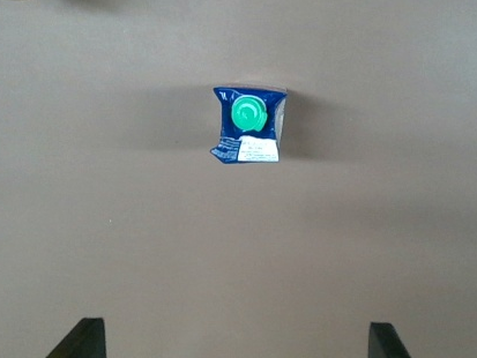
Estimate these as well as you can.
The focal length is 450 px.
Checking: how far is the green cap located at (247, 109) from my camera right now? A rough figure will do. Answer: 16 inches
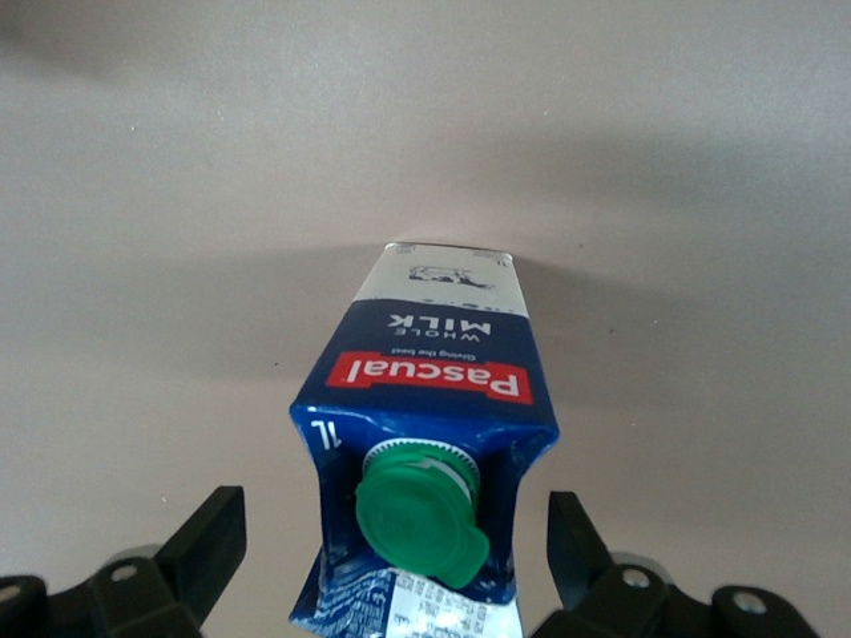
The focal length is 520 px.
Checking: how far is the green cap from my camera right now? A rough figure will do. Answer: 5 inches
